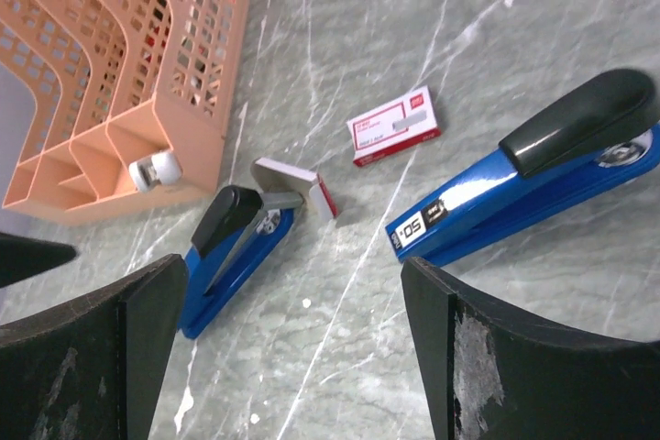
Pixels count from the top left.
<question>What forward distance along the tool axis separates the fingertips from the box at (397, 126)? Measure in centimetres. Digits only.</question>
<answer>16.0</answer>
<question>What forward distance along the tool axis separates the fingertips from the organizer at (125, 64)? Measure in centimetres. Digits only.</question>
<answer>32.5</answer>
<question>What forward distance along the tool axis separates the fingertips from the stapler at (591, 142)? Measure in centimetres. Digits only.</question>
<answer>6.1</answer>
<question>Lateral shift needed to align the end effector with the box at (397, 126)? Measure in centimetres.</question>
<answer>right by 7.1</answer>
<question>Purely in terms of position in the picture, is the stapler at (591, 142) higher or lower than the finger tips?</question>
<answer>higher</answer>
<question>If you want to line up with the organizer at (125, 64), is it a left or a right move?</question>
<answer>left</answer>
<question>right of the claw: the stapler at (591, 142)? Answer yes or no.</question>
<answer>yes</answer>
